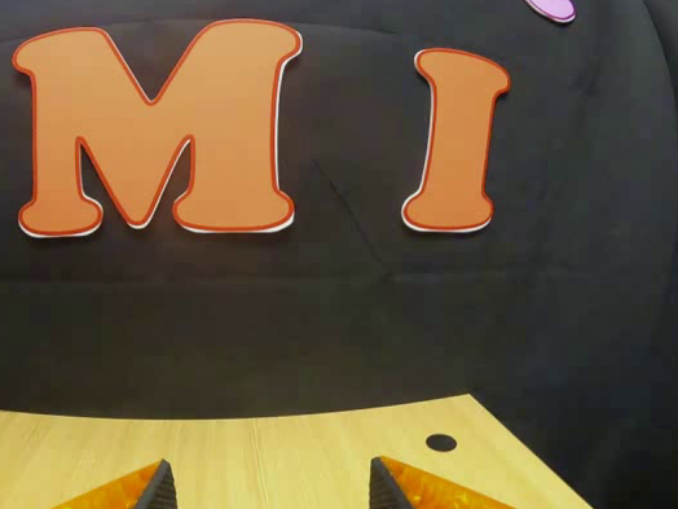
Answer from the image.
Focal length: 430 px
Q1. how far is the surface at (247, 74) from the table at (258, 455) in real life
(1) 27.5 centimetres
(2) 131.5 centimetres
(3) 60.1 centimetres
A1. 3

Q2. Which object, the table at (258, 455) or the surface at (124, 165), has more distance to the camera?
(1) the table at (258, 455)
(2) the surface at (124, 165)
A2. 1

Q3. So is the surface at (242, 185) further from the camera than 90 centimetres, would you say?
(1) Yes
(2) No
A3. 2

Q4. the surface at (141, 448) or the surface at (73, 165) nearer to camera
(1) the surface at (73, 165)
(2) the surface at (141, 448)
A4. 1

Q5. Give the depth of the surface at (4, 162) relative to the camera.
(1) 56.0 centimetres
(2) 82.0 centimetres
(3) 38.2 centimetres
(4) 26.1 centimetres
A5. 3

